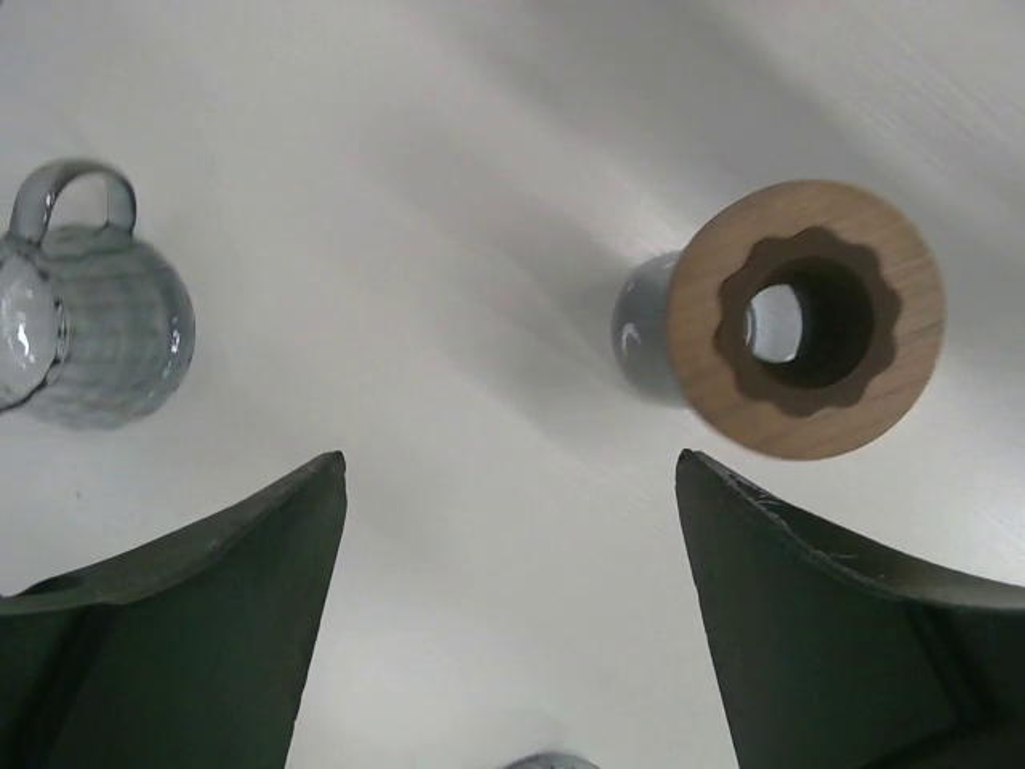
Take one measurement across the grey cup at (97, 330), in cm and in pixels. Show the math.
Actual size: about 13.6 cm
Edge pixels: (97, 162), (97, 426)
Size in the image = 426 - 162 = 264 px
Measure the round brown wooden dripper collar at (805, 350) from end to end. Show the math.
Actual size: about 9.8 cm
Edge pixels: (805, 181), (805, 458)
Size in the image = 458 - 181 = 277 px
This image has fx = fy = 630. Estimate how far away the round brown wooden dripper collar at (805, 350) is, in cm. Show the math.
Depth = focal length * actual size / size in the image = 630 * 9.8 / 277 = 22.3 cm
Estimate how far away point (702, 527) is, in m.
0.130
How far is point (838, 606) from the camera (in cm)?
7.5
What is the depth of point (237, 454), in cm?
35.8
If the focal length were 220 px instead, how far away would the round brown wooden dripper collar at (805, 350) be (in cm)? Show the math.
Depth = focal length * actual size / size in the image = 220 * 9.8 / 277 = 7.8 cm
